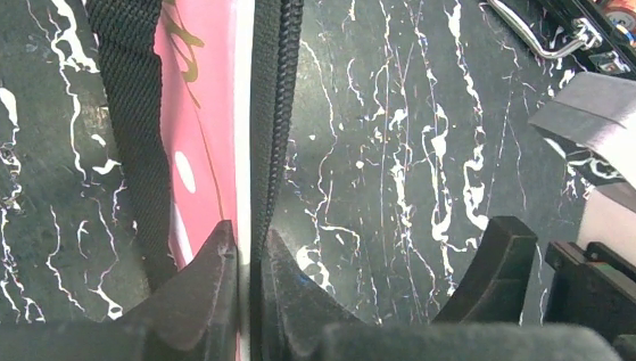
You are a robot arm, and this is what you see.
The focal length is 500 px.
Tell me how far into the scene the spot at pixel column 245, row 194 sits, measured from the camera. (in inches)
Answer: Roughly 5.1 in.
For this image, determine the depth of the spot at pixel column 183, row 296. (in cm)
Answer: Approximately 8.8 cm.
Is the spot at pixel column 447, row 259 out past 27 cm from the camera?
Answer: Yes
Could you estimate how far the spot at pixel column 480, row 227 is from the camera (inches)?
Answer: Somewhere near 18.9 in.
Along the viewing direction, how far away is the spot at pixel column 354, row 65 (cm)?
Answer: I'd estimate 41.7 cm.
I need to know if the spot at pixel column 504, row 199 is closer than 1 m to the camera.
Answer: Yes
